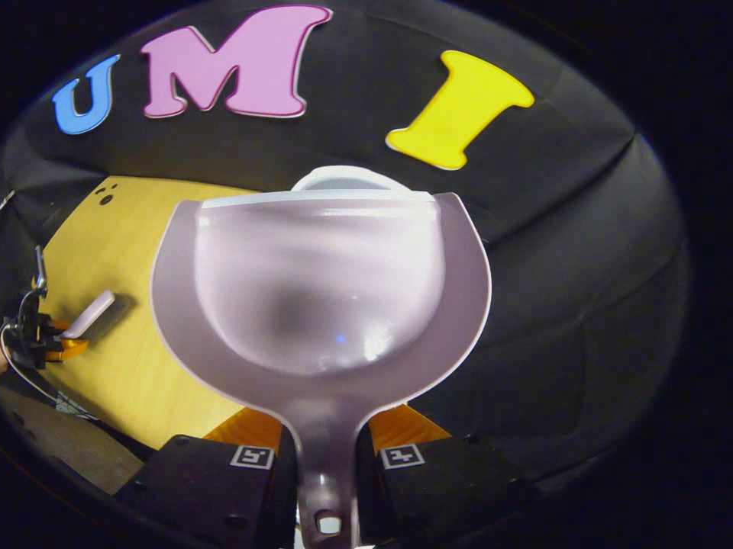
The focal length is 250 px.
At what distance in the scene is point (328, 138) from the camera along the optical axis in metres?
0.36

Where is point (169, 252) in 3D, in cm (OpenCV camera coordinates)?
(-12.4, -1.7, 11.9)

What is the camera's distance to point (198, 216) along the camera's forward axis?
5.63 inches

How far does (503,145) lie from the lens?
304 mm

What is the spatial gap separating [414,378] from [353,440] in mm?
53

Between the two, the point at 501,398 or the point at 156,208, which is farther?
the point at 501,398

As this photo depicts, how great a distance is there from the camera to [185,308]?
0.393 ft

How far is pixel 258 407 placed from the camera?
0.298ft

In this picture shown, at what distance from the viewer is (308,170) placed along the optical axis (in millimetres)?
443

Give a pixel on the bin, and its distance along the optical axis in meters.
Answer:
(343, 179), 0.353 meters

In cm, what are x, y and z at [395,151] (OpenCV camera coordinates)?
(5.8, -24.1, 37.3)

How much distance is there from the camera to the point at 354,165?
0.41 m

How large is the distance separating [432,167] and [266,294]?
1.285ft

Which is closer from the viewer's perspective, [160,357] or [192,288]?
[192,288]

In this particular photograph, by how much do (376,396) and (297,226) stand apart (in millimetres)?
131

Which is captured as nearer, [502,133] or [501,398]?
[502,133]

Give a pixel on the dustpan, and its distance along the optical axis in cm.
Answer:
[324,297], 15.8 cm

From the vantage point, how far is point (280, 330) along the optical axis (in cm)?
14.6
